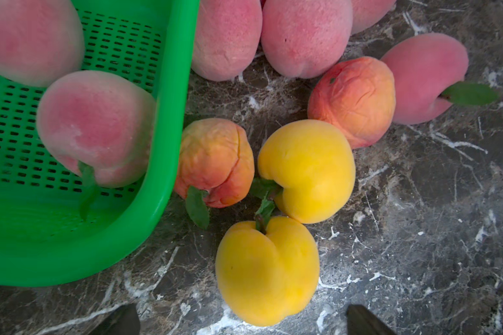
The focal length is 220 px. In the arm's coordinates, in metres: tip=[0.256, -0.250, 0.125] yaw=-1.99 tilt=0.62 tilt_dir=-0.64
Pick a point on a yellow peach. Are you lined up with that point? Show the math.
Yellow peach: pixel (266, 270)
Where the gripper would land if it went straight down: (229, 283)
Error right in the picture: about 0.025 m
Error up in the picture: about 0.009 m
Picture right, in the arm's axes = (cos(yaw), sin(yaw)) = (cos(-1.99), sin(-1.99)) = (-0.407, -0.913)
Picture up, in the arm's axes = (-sin(yaw), cos(yaw)) = (0.913, -0.407)
Move = error right * picture right + error up * picture up = 0.025 * (-0.407, -0.913) + 0.009 * (0.913, -0.407) = (-0.002, -0.026) m
Target = tip + move = (0.256, -0.250) + (-0.002, -0.026) = (0.254, -0.276) m
Distance to move = sqrt((-0.002)^2 + (-0.026)^2) = 0.026 m
Lined up (within 0.02 m)? 0.026 >= 0.02, so no
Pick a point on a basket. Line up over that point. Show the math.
Basket: pixel (34, 261)
Where the gripper would land if it went straight down: (229, 283)
Error right in the picture: about -0.099 m
Error up in the picture: about 0.021 m
Picture right, in the arm's axes = (cos(yaw), sin(yaw)) = (cos(-1.99), sin(-1.99)) = (-0.407, -0.913)
Picture up, in the arm's axes = (-sin(yaw), cos(yaw)) = (0.913, -0.407)
Move = error right * picture right + error up * picture up = -0.099 * (-0.407, -0.913) + 0.021 * (0.913, -0.407) = (0.059, 0.082) m
Target = tip + move = (0.256, -0.250) + (0.059, 0.082) = (0.315, -0.168) m
Distance to move = sqrt(0.059^2 + 0.082^2) = 0.101 m
Lined up already (within 0.02 m)? 0.101 >= 0.02, so no
